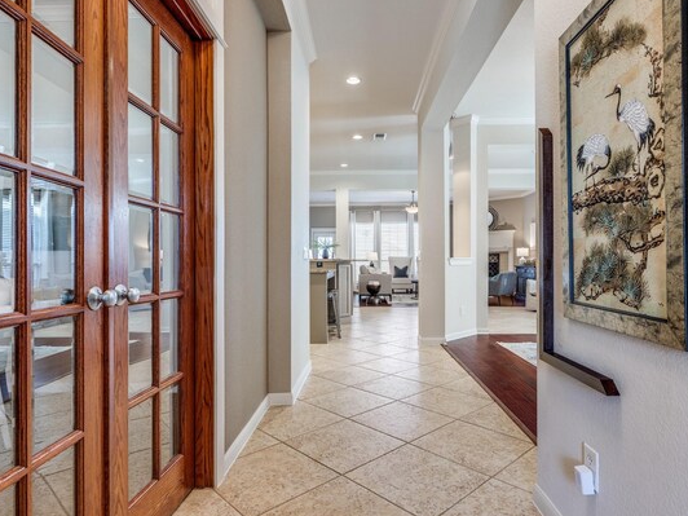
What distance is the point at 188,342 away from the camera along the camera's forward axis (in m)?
1.68

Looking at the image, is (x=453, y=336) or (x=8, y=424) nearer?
(x=8, y=424)

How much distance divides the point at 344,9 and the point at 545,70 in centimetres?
205

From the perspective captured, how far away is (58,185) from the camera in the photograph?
104 cm

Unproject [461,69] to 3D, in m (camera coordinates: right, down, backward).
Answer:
(0.93, -1.49, -3.24)

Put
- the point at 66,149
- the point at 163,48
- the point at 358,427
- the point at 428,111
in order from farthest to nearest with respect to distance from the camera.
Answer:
1. the point at 428,111
2. the point at 358,427
3. the point at 163,48
4. the point at 66,149

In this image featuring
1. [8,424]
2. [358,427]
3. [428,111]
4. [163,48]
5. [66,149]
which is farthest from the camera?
[428,111]

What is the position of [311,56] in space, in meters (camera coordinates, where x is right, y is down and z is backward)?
(-0.28, -1.76, -3.62)

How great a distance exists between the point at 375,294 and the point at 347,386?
598 cm

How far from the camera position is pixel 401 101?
4786 mm

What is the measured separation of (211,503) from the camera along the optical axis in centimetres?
162

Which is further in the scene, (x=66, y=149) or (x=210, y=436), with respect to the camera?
(x=210, y=436)

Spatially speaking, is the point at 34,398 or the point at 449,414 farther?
the point at 449,414

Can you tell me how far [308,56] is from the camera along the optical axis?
3571 millimetres

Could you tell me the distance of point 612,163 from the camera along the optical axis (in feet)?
3.59

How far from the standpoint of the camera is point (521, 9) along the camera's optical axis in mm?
3036

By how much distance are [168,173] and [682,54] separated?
1575mm

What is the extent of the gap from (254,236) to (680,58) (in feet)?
6.54

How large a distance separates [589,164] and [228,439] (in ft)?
6.04

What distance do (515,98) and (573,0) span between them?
12.4ft

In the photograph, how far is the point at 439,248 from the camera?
15.5ft

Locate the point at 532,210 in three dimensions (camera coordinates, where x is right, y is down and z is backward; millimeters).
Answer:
(4878, -1232, -10476)

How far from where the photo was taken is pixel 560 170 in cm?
137
